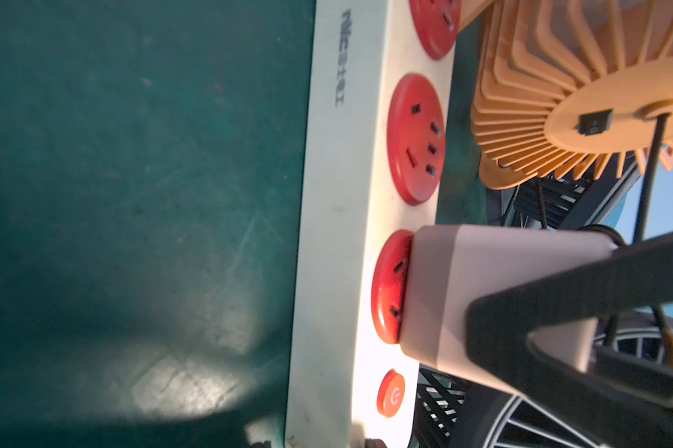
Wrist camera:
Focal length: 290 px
Input: Would a straight-line move of 6 centimetres from the gripper's fingertips be too short to reach the white power strip at <369, 50>? Answer yes or no.
Output: yes
Input: Relative to the white power strip at <369, 50>, which way is the orange desk fan at <626, 59> in the photo: right or left?
Output: right
Input: down or up in the image to keep the gripper away from the orange desk fan at <626, 59>?
Output: down
